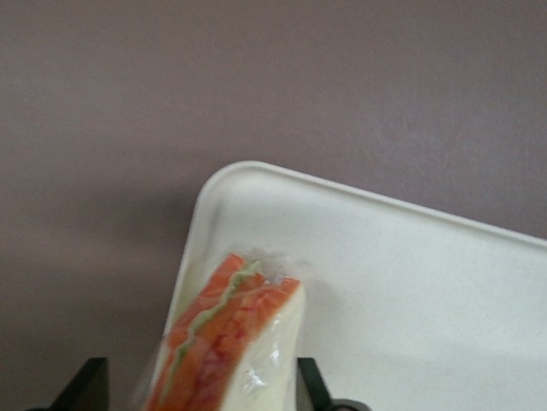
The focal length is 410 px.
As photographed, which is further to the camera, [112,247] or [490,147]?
[112,247]

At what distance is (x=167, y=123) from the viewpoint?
0.264 metres

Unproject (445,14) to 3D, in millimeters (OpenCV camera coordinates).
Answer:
(98, -109, 237)

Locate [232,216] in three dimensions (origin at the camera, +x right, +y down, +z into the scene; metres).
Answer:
(-0.026, 0.007, 0.257)

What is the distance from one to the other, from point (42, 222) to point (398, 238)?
0.239 m

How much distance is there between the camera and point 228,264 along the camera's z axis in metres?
0.245

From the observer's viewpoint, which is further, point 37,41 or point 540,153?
point 37,41

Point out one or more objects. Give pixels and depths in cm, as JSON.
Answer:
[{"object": "sandwich", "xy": [226, 358], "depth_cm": 17.9}]

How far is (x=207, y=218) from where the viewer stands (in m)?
0.259

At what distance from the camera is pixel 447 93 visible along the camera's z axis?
0.786 feet

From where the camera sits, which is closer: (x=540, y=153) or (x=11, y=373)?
(x=540, y=153)

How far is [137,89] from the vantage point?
0.265 metres

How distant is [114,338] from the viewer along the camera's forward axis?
27.8 cm

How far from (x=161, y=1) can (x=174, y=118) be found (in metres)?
0.076

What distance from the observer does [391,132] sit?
245mm

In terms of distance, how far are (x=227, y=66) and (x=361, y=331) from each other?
0.183 metres

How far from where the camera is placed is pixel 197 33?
0.845 ft

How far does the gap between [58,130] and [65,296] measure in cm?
11.6
